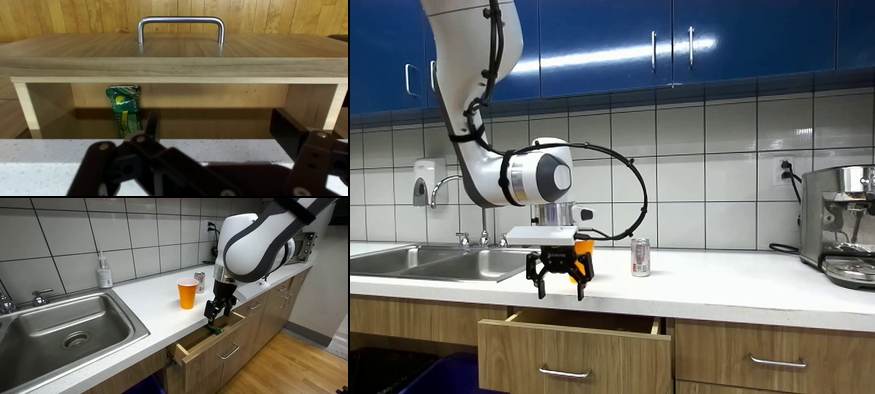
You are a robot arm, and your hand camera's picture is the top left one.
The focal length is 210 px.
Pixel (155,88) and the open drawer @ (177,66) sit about 11.8 cm from each other.
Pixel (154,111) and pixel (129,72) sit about 13.2 cm from each other.
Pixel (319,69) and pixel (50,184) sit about 28.6 cm from each other.
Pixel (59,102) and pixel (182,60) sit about 19.1 cm from each other.
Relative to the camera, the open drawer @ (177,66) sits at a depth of 20.2 cm.
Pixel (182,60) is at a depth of 20.0 cm.
